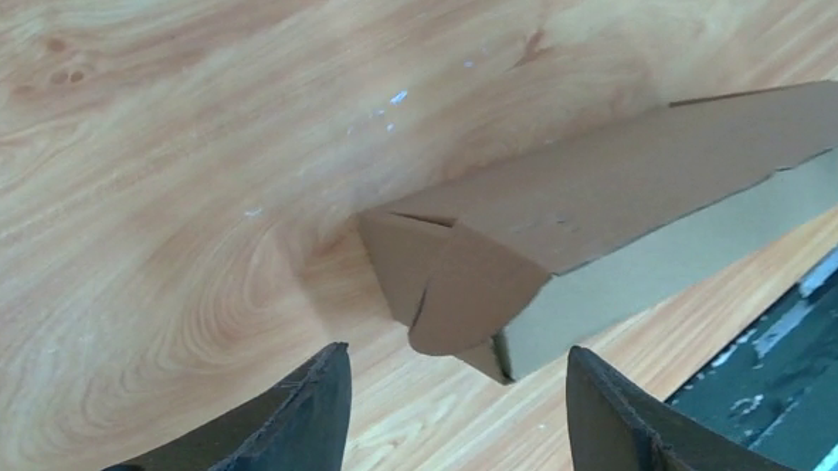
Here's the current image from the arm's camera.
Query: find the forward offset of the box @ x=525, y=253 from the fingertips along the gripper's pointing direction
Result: 0.9 inches
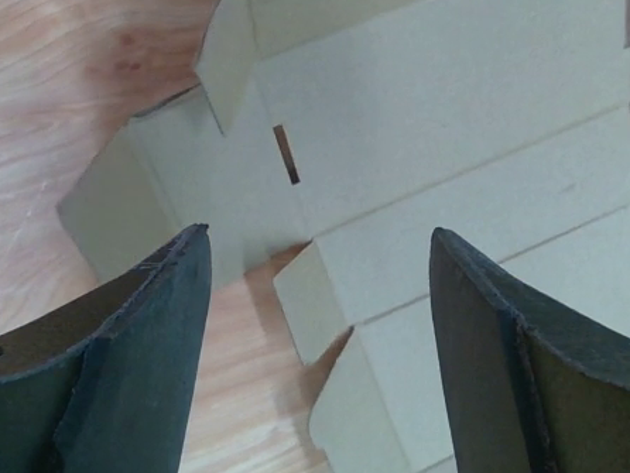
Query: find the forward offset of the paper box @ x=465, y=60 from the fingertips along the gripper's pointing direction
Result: 5.6 inches
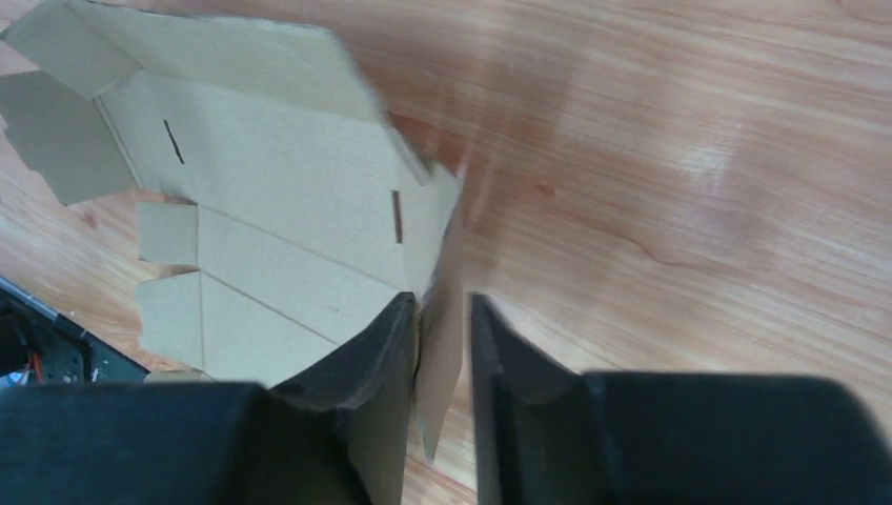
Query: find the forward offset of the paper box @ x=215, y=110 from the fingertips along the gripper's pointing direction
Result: 5.7 inches
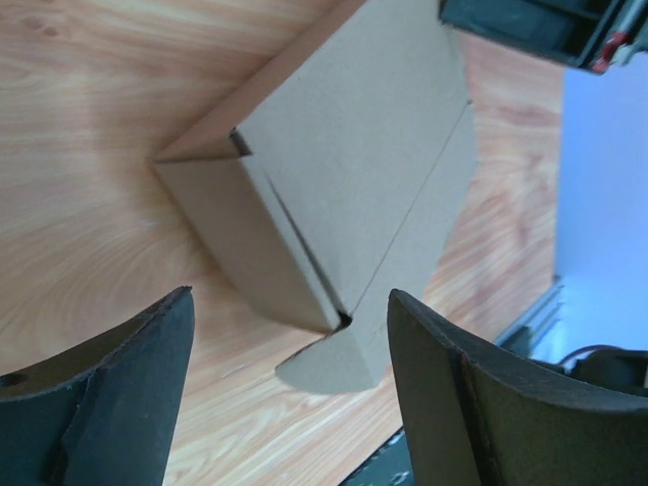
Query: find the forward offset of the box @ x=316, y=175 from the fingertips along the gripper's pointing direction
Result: 1.7 inches
